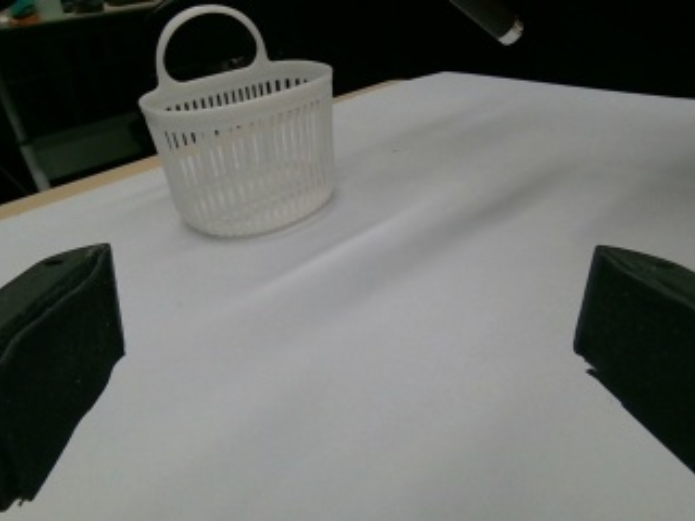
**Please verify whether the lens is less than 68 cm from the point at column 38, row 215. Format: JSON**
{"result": true}

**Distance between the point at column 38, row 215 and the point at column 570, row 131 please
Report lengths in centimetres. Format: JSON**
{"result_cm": 50}

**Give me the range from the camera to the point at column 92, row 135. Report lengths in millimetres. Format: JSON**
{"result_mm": 1538}

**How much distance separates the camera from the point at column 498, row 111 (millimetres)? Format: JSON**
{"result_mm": 547}

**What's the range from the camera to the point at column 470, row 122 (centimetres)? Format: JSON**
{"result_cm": 52}

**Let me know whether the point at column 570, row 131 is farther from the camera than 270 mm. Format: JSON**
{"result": true}

